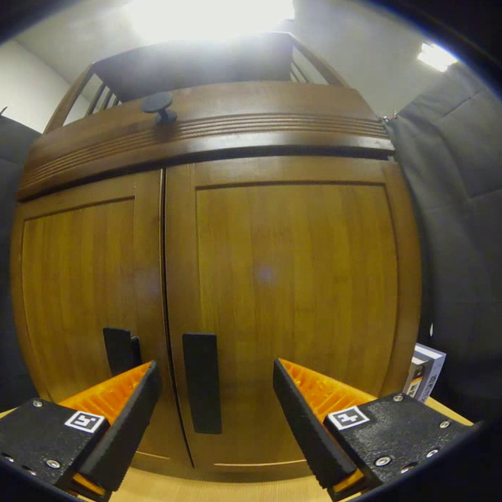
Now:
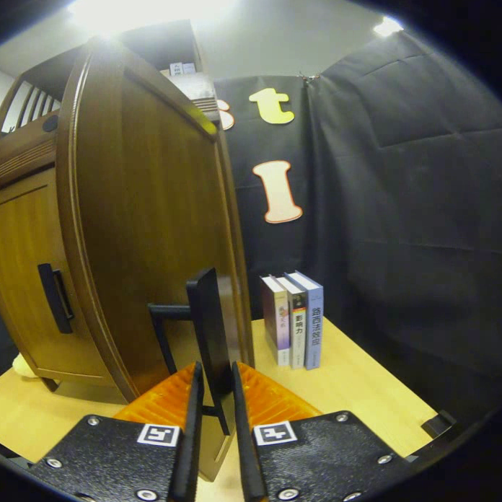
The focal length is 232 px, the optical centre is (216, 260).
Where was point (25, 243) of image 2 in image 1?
[84, 285]
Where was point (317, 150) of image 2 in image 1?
hidden
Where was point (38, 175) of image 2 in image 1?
[122, 181]
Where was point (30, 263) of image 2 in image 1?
[89, 318]
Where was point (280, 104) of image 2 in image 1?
hidden
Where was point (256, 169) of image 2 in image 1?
hidden
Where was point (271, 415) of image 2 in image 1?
on the gripper
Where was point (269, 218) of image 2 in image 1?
hidden
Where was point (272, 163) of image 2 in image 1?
hidden
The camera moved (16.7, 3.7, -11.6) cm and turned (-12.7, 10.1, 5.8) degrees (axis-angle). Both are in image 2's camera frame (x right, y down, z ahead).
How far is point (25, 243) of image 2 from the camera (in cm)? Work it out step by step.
Same point in image 1: (84, 285)
Lens distortion: too large to triangulate
Depth ~ 32.9 cm
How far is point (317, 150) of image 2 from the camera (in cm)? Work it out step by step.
Same point in image 1: hidden, so can't triangulate
Depth ~ 89.3 cm
